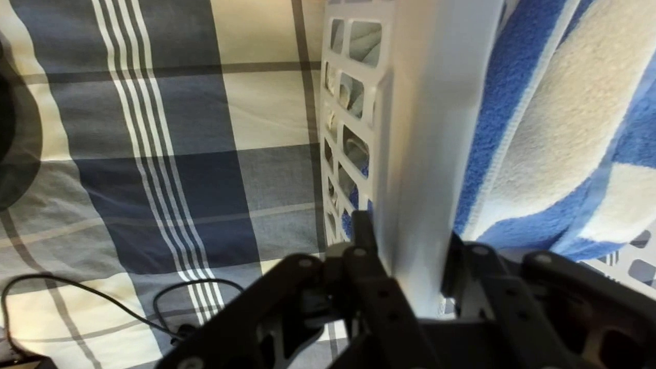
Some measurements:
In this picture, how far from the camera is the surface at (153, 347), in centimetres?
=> 50.7 cm.
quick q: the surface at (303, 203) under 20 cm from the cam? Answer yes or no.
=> No.
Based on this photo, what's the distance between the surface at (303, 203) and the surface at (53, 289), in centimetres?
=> 29.4 cm.
